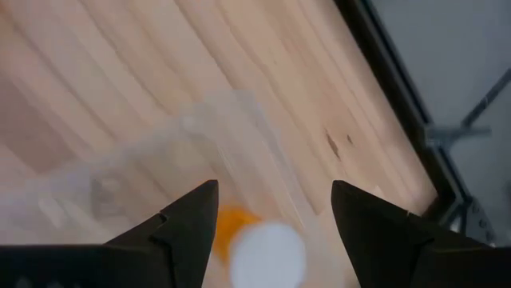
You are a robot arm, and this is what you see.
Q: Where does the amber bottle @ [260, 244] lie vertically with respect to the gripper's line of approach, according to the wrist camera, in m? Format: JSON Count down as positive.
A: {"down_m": 0.05}
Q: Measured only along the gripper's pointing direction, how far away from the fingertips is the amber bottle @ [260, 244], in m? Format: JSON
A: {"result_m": 0.02}
